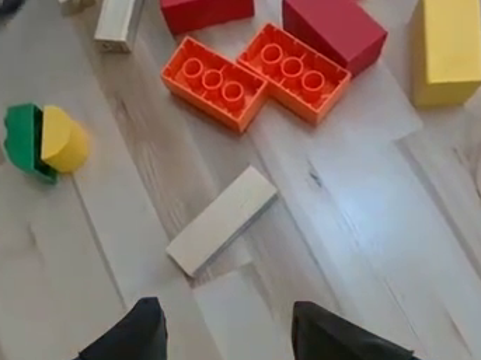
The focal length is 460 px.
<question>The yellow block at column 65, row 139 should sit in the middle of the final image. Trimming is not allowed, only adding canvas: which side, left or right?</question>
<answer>left</answer>
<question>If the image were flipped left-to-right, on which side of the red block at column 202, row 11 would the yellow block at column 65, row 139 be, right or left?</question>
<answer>right</answer>
